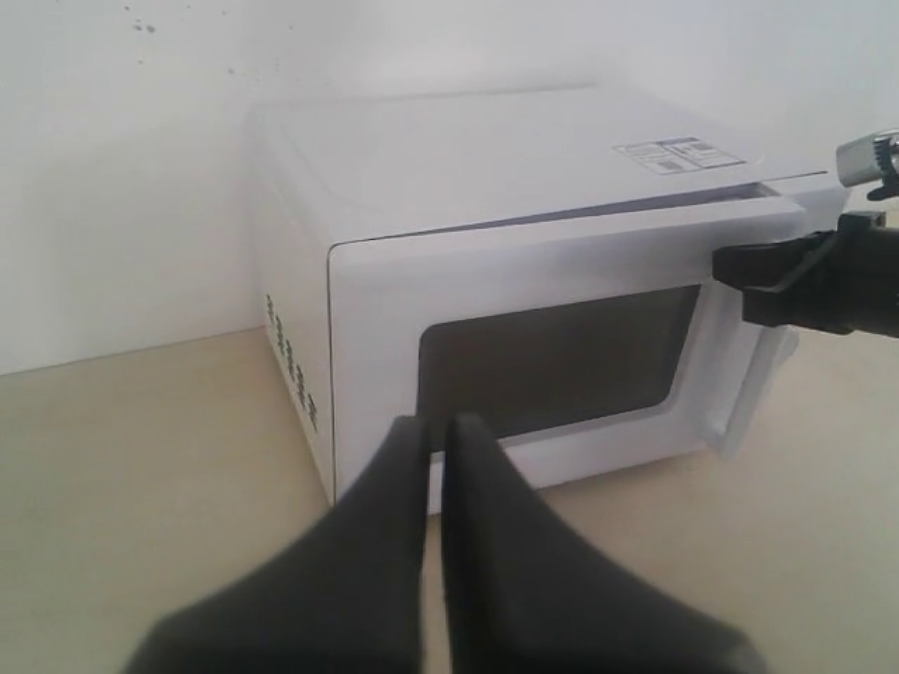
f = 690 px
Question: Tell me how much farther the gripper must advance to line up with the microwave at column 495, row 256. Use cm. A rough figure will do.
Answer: Approximately 32 centimeters

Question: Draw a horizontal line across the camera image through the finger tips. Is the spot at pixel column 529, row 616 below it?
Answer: Yes

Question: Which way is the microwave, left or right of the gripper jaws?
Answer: Right

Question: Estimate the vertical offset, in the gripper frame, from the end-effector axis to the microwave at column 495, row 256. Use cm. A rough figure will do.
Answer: 5 centimeters down

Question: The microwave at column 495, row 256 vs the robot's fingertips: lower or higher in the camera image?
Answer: Higher

